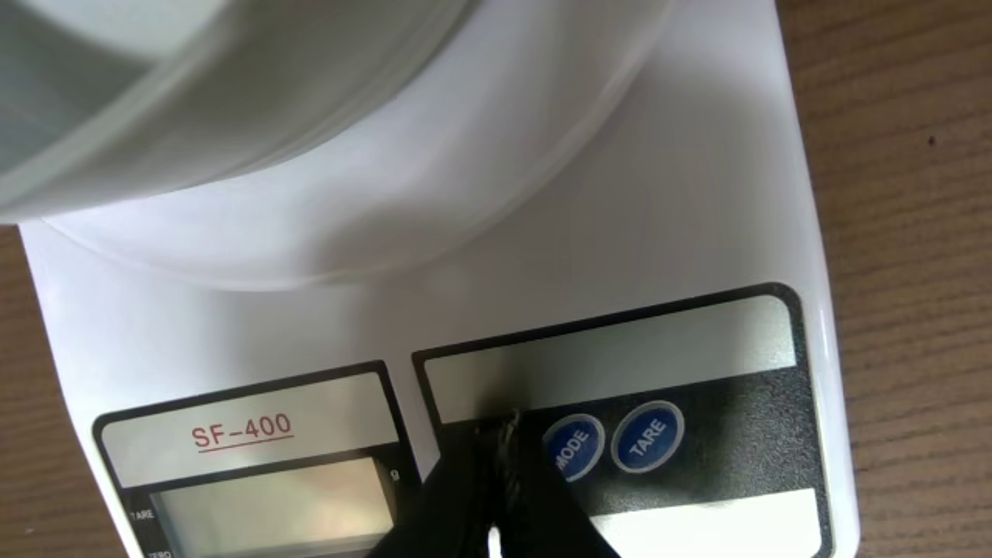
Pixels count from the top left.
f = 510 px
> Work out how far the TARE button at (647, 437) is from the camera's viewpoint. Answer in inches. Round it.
4 inches
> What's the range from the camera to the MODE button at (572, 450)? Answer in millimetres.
94 millimetres
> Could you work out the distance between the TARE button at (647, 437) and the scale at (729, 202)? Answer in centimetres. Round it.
4 centimetres
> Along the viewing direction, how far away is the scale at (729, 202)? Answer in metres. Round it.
0.08 metres
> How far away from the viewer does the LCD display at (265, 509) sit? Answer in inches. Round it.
4 inches
